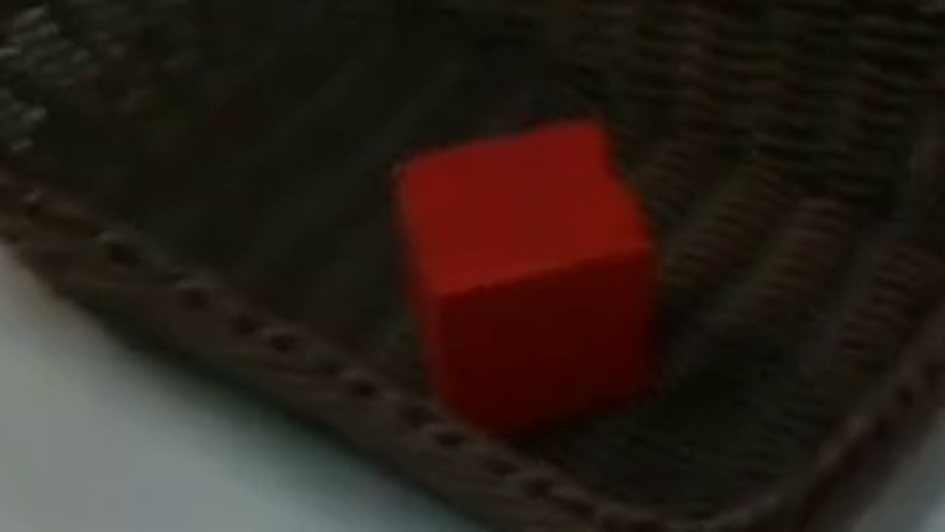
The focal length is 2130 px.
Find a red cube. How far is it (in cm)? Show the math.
Position in the image: (519, 267)
Opposite edges: (496, 138), (566, 417)
Apparent size = √((566 - 496)² + (417 - 138)²) = 288 px
Actual size ≈ 6.8 cm
Distance = focal length · actual size / apparent size = 2130 · 6.8 / 288 = 50.3 cm
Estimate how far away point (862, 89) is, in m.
0.545
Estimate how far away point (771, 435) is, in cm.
50.5
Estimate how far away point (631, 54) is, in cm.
58.3
